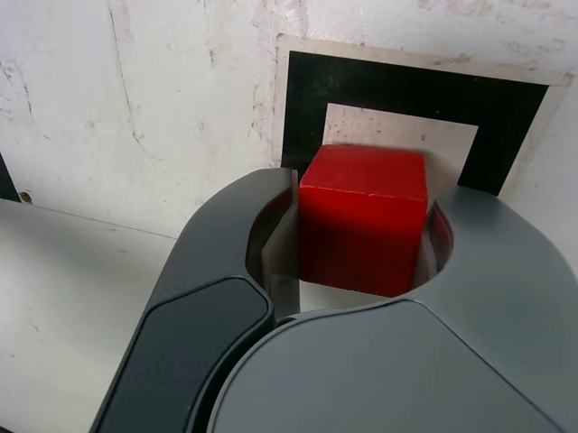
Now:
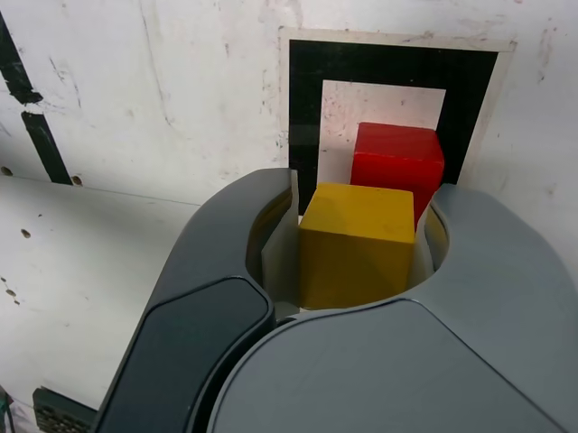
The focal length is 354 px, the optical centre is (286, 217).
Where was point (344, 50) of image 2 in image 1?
[357, 69]
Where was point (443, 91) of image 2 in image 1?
[475, 128]
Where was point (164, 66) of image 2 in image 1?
[134, 71]
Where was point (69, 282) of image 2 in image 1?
[16, 310]
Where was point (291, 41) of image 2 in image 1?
[291, 52]
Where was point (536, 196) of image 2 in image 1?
[573, 257]
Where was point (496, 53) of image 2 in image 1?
[545, 87]
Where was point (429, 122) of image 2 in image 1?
[454, 162]
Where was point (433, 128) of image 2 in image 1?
[459, 170]
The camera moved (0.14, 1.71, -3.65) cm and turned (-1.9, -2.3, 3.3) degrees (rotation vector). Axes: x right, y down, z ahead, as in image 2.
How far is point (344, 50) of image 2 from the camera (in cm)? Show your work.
Same point in image 1: (357, 69)
Lens distortion: small
With the camera's turn undone = (357, 69) rotated by (1.9, 2.3, -3.3) degrees = (364, 49)
Shift in x = 364 - 344 = 20 px
Pixels from centre = 364 - 286 = 78 px
Depth = (focal length · move right - pixels from centre · move ahead) / shift = (354 · 0.14 - 78 · (-3.65)) / 20 = (49.56 - (-284.7)) / 20 = 334.26 / 20 = 16.7 cm
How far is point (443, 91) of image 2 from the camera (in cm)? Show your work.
Same point in image 1: (475, 128)
Lens distortion: small
With the camera's turn undone = (475, 128) rotated by (1.9, 2.3, -3.3) degrees = (490, 102)
Shift in x = 490 - 443 = 47 px
Pixels from centre = 490 - 286 = 204 px
Depth = (focal length · move right - pixels from centre · move ahead) / shift = (354 · 0.14 - 204 · (-3.65)) / 47 = (49.56 - (-744.6)) / 47 = 794.16 / 47 = 16.9 cm
